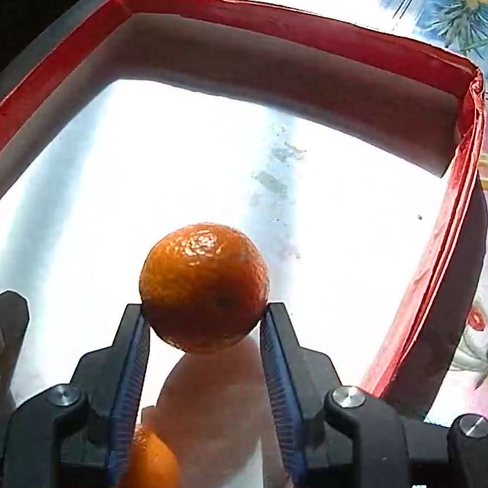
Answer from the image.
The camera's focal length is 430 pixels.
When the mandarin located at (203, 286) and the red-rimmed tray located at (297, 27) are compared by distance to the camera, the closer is the mandarin.
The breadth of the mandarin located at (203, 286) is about 3.7 cm.
